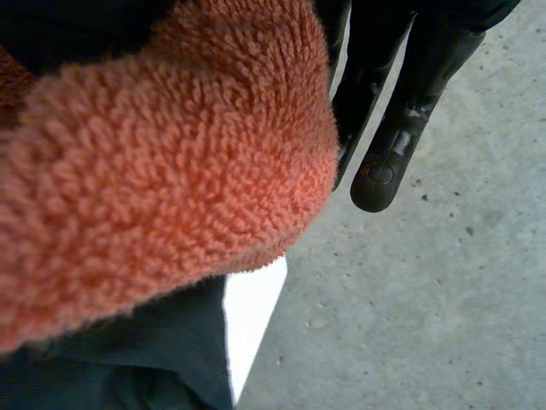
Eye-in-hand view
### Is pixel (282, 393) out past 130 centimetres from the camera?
No

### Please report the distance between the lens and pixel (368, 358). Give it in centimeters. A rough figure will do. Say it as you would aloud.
Fifty centimetres

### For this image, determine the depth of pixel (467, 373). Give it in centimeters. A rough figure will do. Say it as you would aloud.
Forty-eight centimetres

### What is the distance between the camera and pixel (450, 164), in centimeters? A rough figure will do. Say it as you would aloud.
Forty-four centimetres

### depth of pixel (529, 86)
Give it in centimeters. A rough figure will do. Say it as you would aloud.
Forty centimetres

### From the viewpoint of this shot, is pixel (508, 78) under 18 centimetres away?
No

